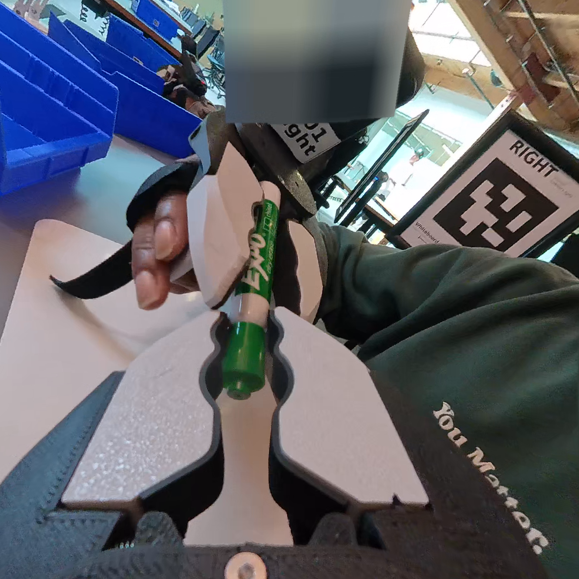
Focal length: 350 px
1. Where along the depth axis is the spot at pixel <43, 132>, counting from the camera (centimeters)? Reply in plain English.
In this image, the depth of the spot at pixel <43, 132> is roughly 42.4 cm.
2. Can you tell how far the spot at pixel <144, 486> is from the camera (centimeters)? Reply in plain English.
The camera sees the spot at pixel <144, 486> at a depth of 5.8 cm.
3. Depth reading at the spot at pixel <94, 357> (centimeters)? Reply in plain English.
The camera sees the spot at pixel <94, 357> at a depth of 23.6 cm.
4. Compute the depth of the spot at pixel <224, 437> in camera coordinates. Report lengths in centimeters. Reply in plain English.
Relative to the camera, the spot at pixel <224, 437> sits at a depth of 25.9 cm.
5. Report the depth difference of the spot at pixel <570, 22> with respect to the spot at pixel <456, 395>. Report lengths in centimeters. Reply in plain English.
The depth offset of the spot at pixel <570, 22> relative to the spot at pixel <456, 395> is 441.0 cm.
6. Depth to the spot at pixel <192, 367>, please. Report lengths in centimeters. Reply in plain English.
As far as I can tell, the spot at pixel <192, 367> is 9.1 cm from the camera.
